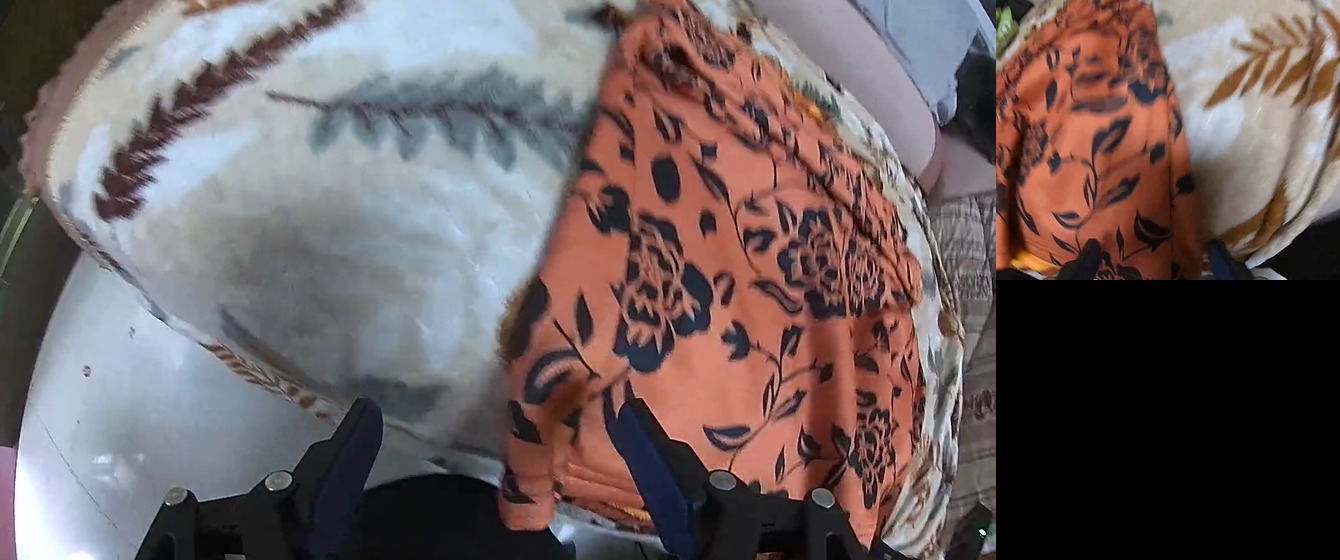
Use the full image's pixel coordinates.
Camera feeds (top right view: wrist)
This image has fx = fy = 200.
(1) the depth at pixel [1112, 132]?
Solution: 5.2 in.
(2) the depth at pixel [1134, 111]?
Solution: 5.3 in.
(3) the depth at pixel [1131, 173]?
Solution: 4.8 in.
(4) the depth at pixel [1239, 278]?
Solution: 2.6 in.
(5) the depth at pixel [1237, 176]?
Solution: 4.0 in.
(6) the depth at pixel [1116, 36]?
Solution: 7.0 in.
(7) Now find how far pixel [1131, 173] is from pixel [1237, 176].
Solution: 2.4 in.
